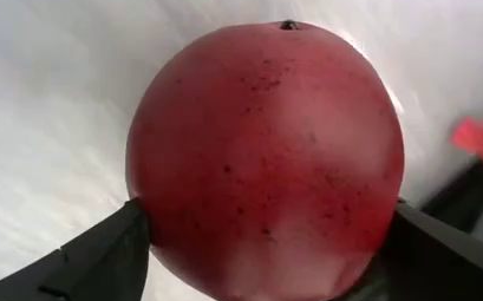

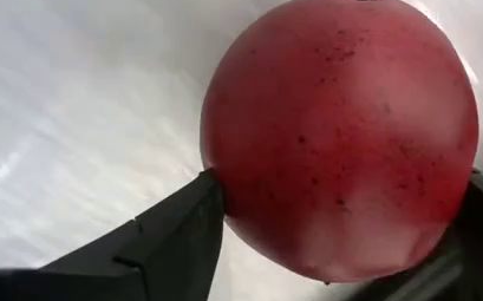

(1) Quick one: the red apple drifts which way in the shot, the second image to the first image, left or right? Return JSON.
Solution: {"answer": "left"}
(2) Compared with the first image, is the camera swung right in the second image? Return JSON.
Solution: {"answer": "no"}
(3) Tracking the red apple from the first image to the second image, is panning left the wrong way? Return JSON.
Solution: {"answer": "yes"}
